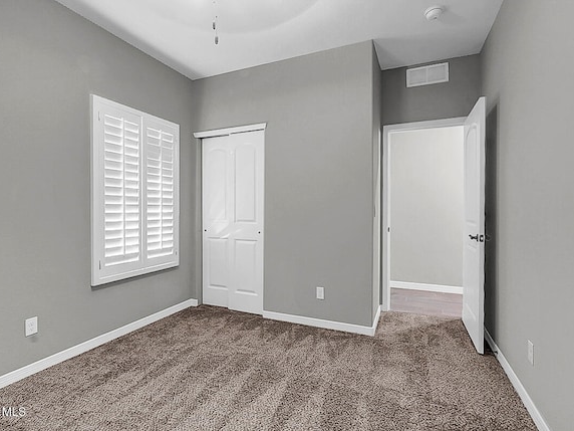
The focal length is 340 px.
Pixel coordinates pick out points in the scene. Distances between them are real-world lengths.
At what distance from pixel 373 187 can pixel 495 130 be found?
108cm

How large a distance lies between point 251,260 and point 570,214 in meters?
2.96

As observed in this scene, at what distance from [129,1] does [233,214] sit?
2.26 meters

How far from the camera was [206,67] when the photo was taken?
12.6 ft

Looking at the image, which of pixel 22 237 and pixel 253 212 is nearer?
pixel 22 237

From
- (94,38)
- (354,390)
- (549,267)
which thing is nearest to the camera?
(549,267)

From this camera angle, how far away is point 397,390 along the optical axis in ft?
7.45

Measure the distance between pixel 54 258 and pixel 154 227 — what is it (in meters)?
1.08

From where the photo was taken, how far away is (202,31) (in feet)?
10.0

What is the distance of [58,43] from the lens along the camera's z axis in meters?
2.60

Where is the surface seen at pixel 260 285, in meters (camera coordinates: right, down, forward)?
(-0.31, 0.80, 3.91)

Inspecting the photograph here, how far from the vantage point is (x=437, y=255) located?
206 inches

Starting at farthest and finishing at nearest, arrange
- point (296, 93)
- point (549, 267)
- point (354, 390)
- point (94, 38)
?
point (296, 93) > point (94, 38) > point (354, 390) > point (549, 267)

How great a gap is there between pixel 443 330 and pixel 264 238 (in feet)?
6.63

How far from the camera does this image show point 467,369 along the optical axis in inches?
102

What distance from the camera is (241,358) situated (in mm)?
2730

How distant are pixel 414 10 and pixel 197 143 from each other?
268 centimetres

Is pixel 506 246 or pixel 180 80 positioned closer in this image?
pixel 506 246

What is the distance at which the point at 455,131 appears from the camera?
16.9 ft

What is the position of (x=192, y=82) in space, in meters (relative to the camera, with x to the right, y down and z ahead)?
(-1.17, -1.64, 4.21)

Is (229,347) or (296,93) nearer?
(229,347)

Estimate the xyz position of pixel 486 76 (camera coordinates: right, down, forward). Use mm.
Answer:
(1886, -1313, 3321)

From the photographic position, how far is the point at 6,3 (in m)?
2.26
